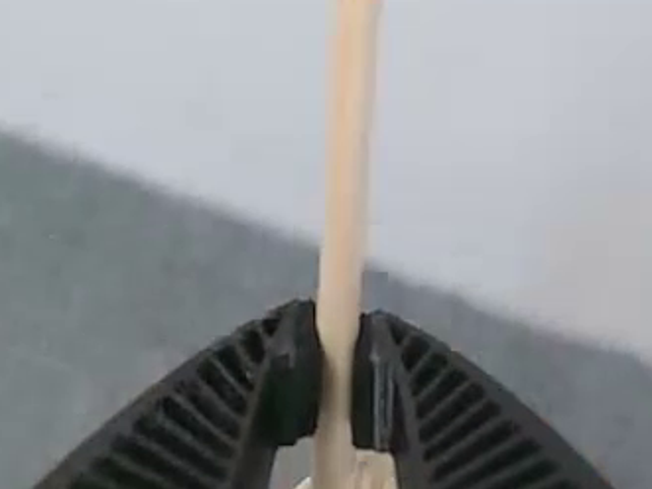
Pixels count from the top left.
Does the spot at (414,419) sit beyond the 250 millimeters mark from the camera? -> no
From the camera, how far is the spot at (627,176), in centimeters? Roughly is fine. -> approx. 42 centimeters
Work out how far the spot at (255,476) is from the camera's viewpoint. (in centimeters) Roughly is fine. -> approx. 10 centimeters
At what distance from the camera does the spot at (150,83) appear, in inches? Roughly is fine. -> approx. 19 inches
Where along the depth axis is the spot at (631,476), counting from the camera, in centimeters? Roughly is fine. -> approx. 43 centimeters
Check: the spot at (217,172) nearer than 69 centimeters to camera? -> yes
